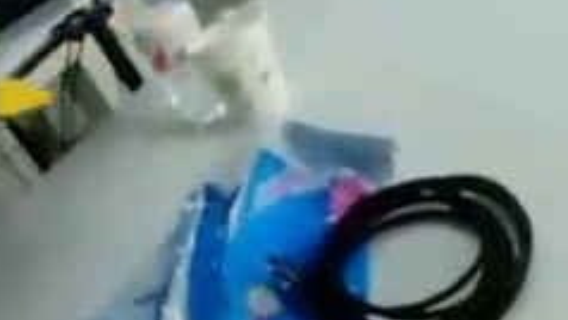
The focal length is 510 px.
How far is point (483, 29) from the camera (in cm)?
40.4
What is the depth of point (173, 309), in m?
0.25
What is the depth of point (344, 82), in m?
0.43
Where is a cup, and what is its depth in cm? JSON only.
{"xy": [235, 53], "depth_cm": 38.5}
